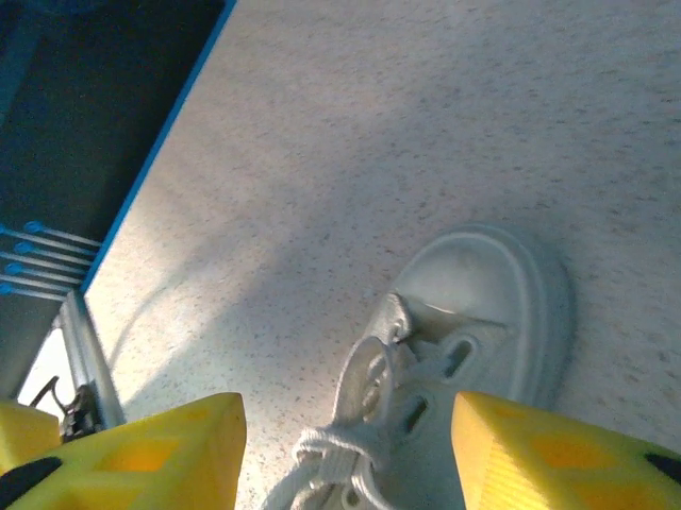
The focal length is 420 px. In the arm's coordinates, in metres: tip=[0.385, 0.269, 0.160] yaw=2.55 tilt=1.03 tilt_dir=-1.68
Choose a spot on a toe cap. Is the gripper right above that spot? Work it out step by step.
Toe cap: pixel (479, 282)
Going straight down, the gripper lands at: (540, 424)
Gap right in the picture ≈ -0.001 m
Gap up in the picture ≈ 0.059 m
Picture right, in the arm's axes = (cos(yaw), sin(yaw)) = (cos(2.55), sin(2.55)) = (-0.830, 0.558)
Picture up, in the arm's axes = (-sin(yaw), cos(yaw)) = (-0.558, -0.830)
Move = gap right · picture right + gap up · picture up = -0.001 · (-0.830, 0.558) + 0.059 · (-0.558, -0.830) = (-0.032, -0.050) m
New position = tip + move = (0.385, 0.269) + (-0.032, -0.050) = (0.353, 0.219) m
Distance to move = √((-0.032)² + (-0.050)²) = 0.059 m
Lined up (within 0.02 m)? 0.059 ≥ 0.02, so no
